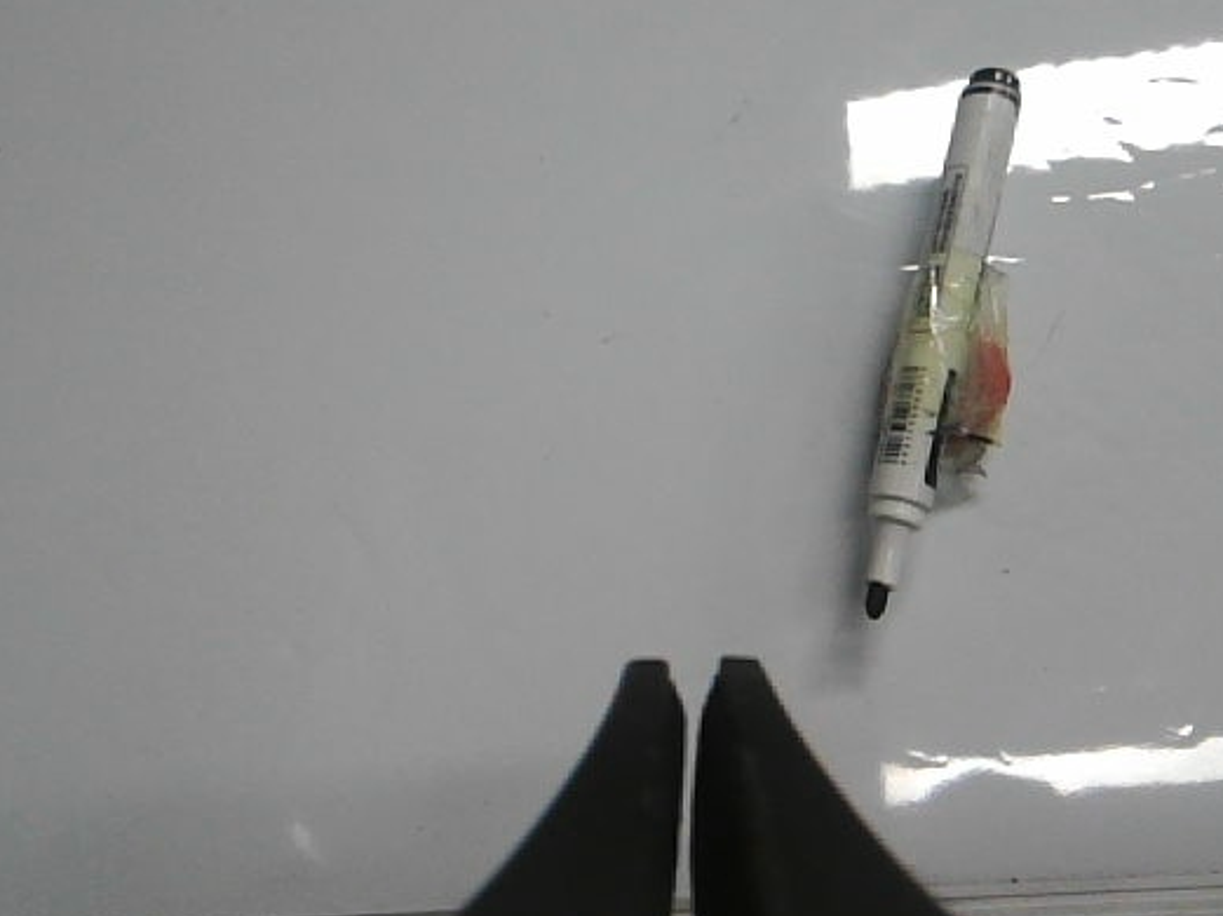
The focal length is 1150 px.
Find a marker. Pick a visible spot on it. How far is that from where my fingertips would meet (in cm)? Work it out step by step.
Where the fingertips would meet: pixel (687, 742), depth ≈ 11.6 cm
Marker: pixel (928, 365), depth ≈ 26.2 cm
Ahead = object depth - fingertip depth = 26.2 - 11.6 = 14.6 cm
Right of the fingertips ≈ 5.4 cm
Down from the fingertips ≈ -4.4 cm
Straight-line distance = sqrt(ahead^2 + right^2 + down^2) = sqrt(14.6^2 + 5.4^2 + (-4.4)^2) = 16.2 cm
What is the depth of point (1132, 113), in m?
0.305
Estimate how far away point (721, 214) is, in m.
0.306
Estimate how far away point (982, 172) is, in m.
0.277
